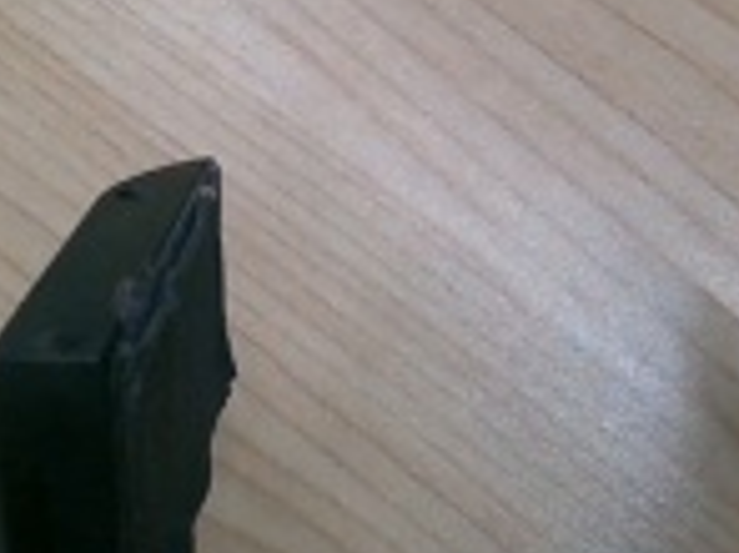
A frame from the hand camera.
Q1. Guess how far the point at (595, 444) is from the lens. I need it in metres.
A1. 0.116 metres

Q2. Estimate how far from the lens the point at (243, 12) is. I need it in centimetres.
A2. 13.8 centimetres

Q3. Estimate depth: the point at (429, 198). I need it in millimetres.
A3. 127 millimetres

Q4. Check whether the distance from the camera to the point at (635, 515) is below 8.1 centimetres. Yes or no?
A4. no

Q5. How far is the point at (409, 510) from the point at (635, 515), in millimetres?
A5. 23 millimetres

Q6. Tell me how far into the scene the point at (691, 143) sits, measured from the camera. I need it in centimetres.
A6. 12.6 centimetres

